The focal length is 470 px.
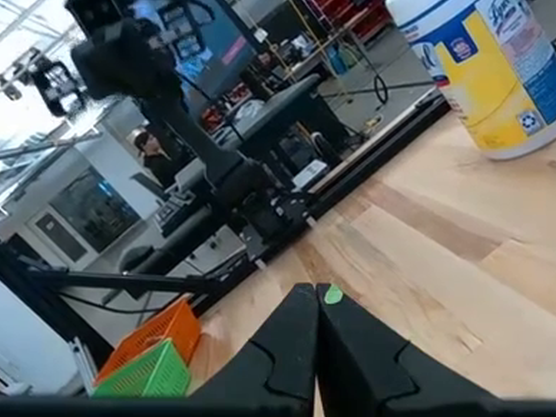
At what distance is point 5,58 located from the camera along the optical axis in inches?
166.38

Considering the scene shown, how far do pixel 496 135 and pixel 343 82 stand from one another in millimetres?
5245

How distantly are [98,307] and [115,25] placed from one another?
0.476m

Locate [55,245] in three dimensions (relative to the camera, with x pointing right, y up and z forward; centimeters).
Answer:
(-233.5, -39.2, 481.1)

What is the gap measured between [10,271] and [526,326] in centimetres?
71.2

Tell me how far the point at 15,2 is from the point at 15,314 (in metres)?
2.828

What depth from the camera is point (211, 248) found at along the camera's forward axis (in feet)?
3.925

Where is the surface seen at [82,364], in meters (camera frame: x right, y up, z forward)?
(-0.314, -0.250, 0.730)

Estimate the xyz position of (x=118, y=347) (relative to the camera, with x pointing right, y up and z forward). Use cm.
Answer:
(-25.6, -22.2, 73.1)

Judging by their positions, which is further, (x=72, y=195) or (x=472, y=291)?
(x=72, y=195)

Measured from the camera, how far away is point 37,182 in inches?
186.58

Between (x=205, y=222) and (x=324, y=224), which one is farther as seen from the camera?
(x=205, y=222)

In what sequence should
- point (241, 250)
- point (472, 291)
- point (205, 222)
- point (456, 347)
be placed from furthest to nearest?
point (205, 222), point (241, 250), point (472, 291), point (456, 347)

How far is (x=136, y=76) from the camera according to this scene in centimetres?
47.8

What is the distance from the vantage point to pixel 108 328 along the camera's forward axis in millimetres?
775

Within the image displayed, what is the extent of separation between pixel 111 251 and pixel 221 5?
440.3 centimetres

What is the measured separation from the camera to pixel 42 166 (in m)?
4.746

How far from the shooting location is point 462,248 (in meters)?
0.435

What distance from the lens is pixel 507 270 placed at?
0.370m

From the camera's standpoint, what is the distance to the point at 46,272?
0.731 meters

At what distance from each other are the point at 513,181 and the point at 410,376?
1.524 ft

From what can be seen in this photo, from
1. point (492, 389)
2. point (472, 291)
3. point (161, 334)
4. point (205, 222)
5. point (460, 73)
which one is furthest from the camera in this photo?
point (205, 222)

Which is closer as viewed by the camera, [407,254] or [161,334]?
[407,254]
